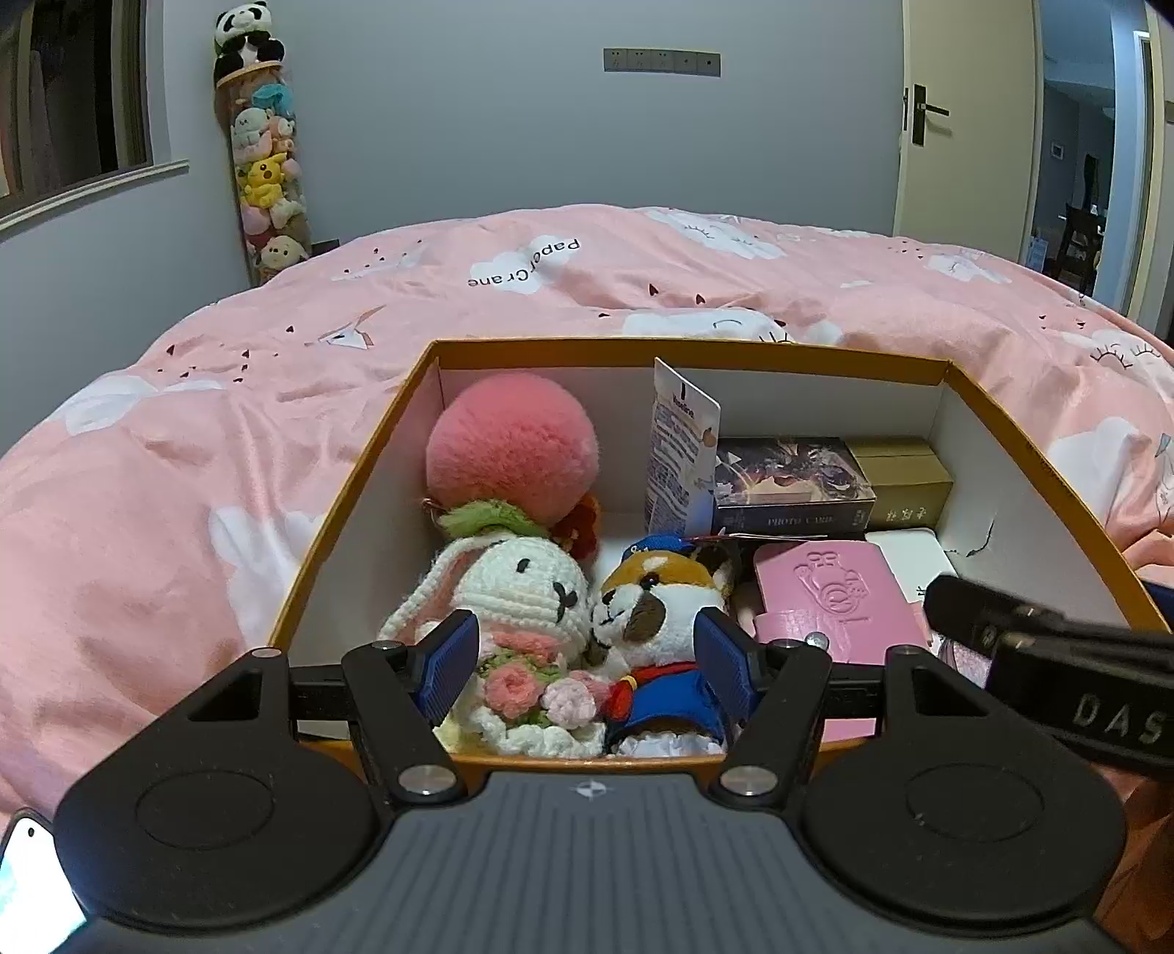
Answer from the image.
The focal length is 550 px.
front-most of the upright printed tag at (679, 447), the pink bedspread at (221, 469) ... the upright printed tag
deeper of the dark card box at (793, 483) and the crochet rabbit at (514, 588) ... the dark card box
range to the small plush dog at (654, 610) ... 206 mm
the pink pompom at (514, 454) camera distance ... 235 mm
